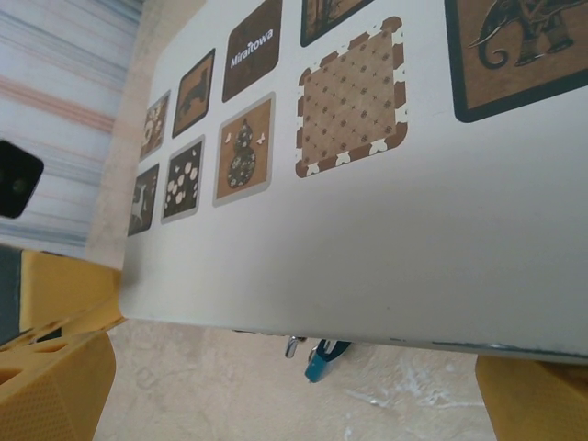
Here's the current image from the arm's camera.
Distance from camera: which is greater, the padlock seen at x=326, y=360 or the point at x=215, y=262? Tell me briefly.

The padlock seen at x=326, y=360, by depth.

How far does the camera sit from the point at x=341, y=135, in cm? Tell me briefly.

Approximately 10.6 centimeters.

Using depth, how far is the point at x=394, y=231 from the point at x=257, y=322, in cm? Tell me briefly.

Just about 5.5 centimeters.

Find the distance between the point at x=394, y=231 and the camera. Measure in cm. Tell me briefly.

8.7 centimeters or so.

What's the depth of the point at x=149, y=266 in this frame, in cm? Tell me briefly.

That's 18.6 centimeters.

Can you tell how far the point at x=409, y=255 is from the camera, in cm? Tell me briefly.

I'd estimate 8.3 centimeters.

